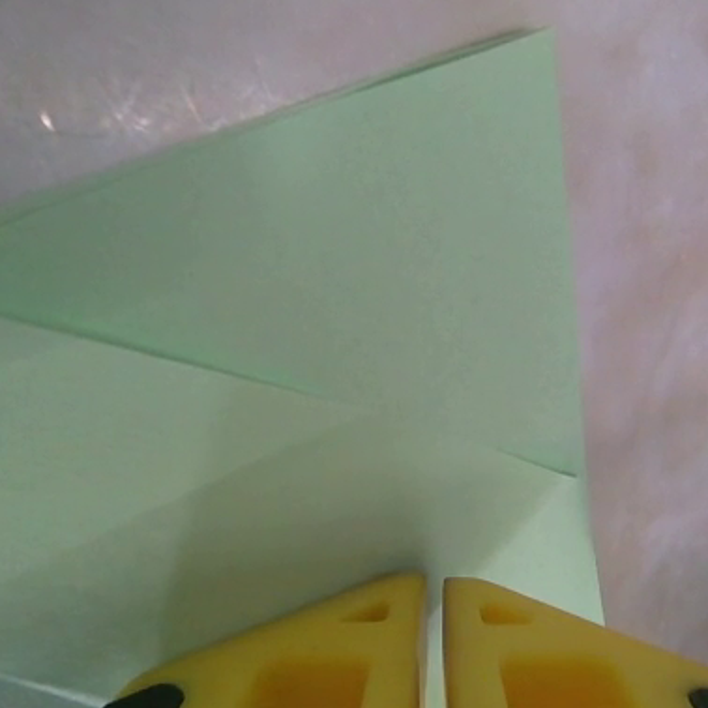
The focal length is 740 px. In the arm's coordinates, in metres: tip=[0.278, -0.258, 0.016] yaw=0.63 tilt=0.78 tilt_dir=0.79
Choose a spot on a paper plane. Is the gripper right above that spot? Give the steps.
Paper plane: at (220, 358)
Spot straight below the gripper: (421, 602)
Error right in the image ≈ -0.024 m
Error up in the image ≈ 0.040 m
Image right, in the arm's axes = (cos(yaw), sin(yaw)) = (cos(0.63), sin(0.63)) = (0.808, 0.589)
Image up, in the arm's axes = (-sin(yaw), cos(yaw)) = (-0.589, 0.808)
Move = error right × image right + error up × image up = -0.024 × (0.808, 0.589) + 0.040 × (-0.589, 0.808) = (-0.043, 0.018) m
Target = tip + move = (0.278, -0.258) + (-0.043, 0.018) = (0.235, -0.240) m
Length of the move = √((-0.043)² + 0.018²) = 0.047 m
Lined up (within 0.02 m)? 0.047 ≥ 0.02, so no
